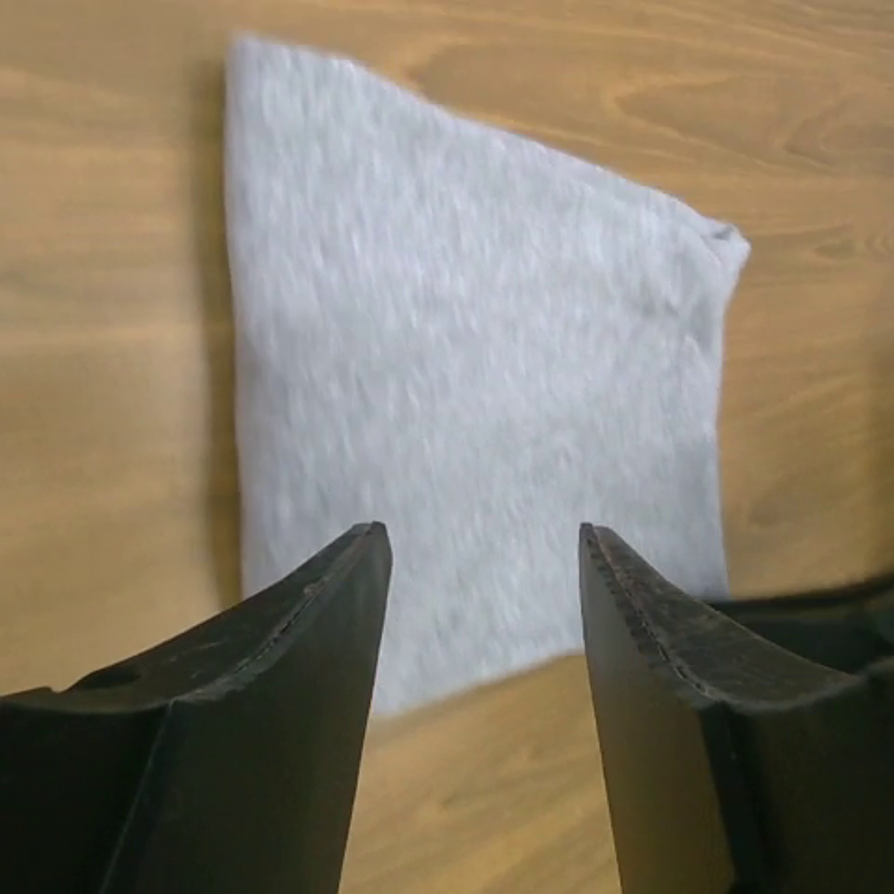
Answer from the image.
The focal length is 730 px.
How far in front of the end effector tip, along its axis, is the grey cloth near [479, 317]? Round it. 13 cm
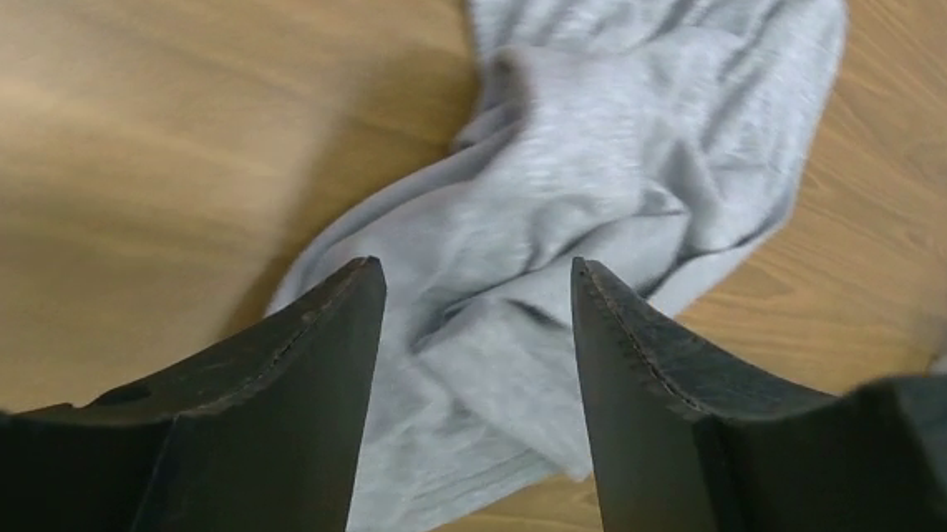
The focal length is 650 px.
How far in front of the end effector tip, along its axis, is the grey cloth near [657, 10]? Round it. 18 cm
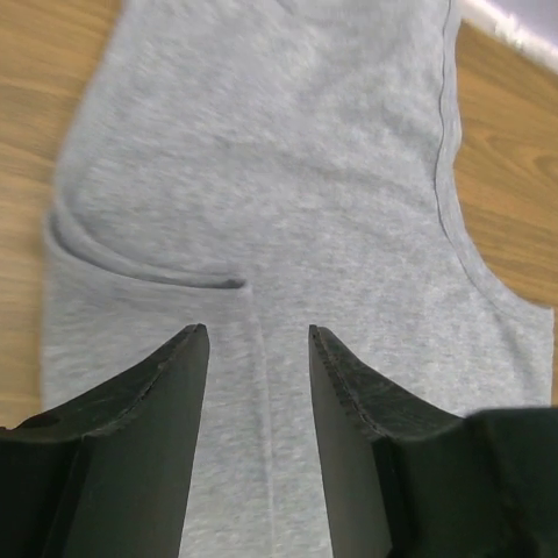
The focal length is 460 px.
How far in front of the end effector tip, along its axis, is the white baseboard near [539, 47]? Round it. 23 cm
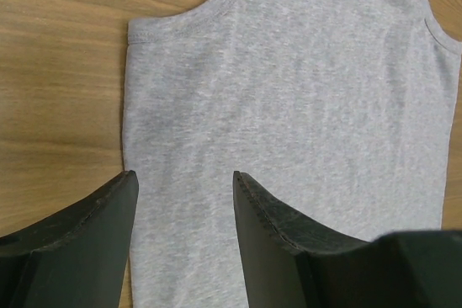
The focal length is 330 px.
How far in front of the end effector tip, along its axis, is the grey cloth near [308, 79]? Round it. 14 cm
